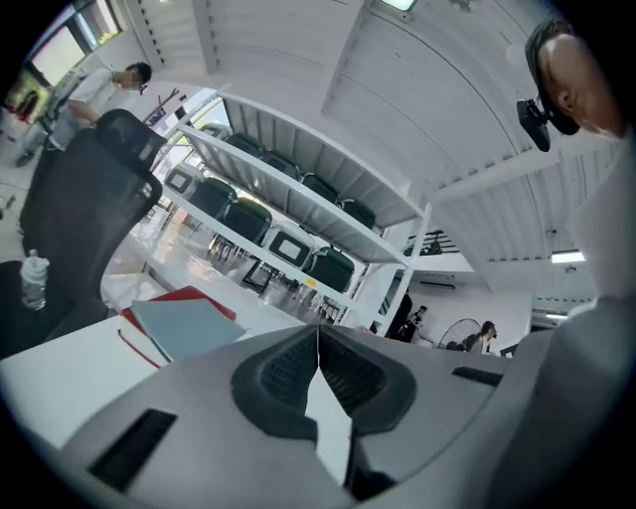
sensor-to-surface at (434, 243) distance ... 4.6 m
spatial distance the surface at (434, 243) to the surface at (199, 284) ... 6.2 m
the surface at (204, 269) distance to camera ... 1.1 m
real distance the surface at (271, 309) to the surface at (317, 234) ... 0.9 m
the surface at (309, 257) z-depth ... 1.0 m
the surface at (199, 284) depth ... 0.9 m
